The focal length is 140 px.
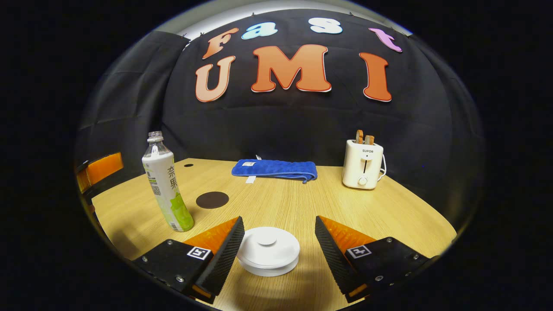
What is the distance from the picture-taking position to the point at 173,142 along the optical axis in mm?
809

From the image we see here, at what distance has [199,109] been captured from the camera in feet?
2.220

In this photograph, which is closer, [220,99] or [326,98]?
[326,98]

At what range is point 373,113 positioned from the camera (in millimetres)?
500

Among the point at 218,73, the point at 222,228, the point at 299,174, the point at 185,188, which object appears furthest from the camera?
the point at 218,73

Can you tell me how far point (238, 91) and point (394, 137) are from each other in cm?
83.1

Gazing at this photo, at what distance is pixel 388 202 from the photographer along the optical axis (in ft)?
0.915

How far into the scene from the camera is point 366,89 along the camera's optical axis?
1.514ft

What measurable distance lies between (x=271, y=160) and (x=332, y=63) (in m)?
0.631

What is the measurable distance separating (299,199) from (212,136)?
63.0 cm

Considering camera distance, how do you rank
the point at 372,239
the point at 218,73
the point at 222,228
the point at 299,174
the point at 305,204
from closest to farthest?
the point at 372,239 < the point at 222,228 < the point at 305,204 < the point at 299,174 < the point at 218,73

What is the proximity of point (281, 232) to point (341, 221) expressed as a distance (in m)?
0.165

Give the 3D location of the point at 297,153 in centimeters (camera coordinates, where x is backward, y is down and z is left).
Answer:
(-66.5, -2.9, -10.0)

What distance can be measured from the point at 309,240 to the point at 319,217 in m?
0.107

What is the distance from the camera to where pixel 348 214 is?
26.6cm

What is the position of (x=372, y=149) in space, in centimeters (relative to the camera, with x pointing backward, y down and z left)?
(-34.8, -3.4, -28.8)

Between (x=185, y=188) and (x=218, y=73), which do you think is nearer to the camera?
(x=185, y=188)

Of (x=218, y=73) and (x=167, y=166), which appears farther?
(x=218, y=73)

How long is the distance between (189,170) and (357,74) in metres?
0.932

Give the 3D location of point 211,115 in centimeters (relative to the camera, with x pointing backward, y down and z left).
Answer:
(-67.6, -27.6, 36.4)

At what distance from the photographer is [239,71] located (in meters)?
0.554

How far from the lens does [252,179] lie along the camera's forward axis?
493 millimetres

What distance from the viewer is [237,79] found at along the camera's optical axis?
574mm
